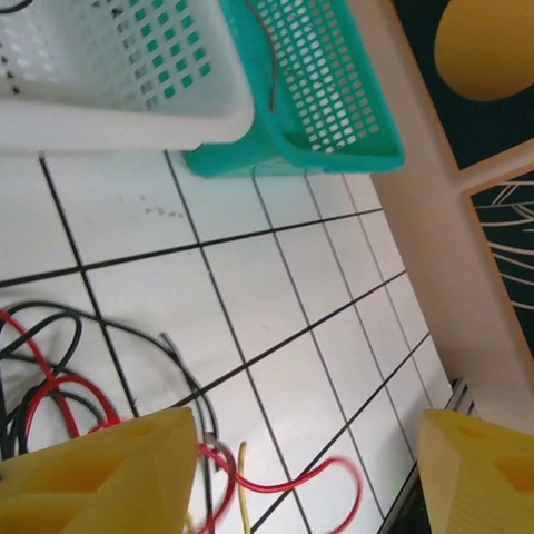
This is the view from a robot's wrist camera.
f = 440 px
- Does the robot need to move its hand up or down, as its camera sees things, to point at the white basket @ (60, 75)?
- Up
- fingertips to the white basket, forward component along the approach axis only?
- 24.0 cm
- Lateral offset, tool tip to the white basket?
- 15.8 cm left
